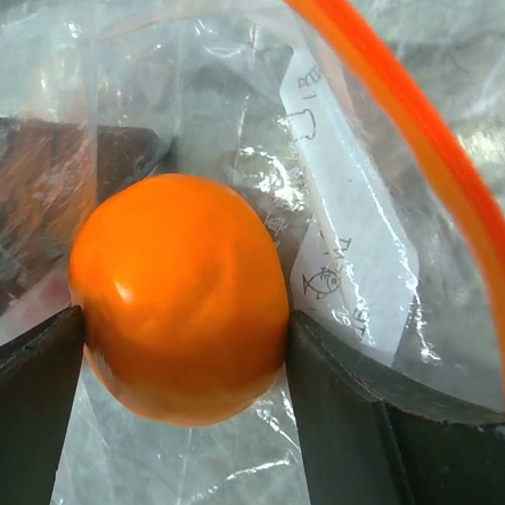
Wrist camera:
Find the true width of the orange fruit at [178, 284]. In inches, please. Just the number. 2.5
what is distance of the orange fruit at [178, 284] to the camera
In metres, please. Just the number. 0.124
